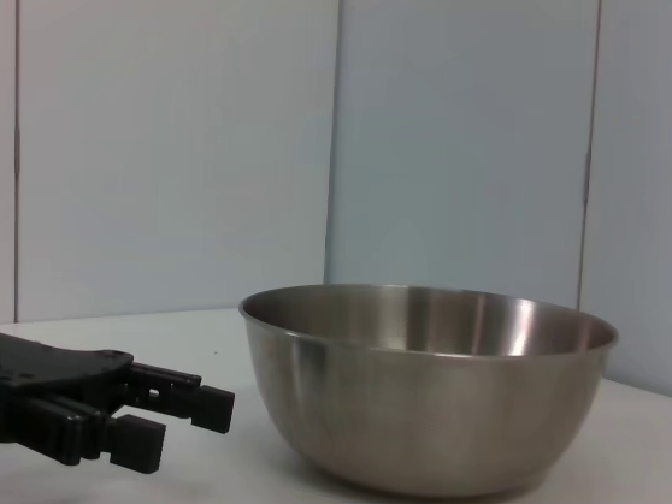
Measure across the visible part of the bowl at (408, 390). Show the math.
Real size ~ 17.8 cm
Edge pixels: (257, 377), (589, 406)
Size in pixels = sqrt((589 - 257)**2 + (406 - 377)**2) = 333 px
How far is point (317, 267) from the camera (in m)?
1.03
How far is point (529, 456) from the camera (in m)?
0.37
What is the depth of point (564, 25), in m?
0.71
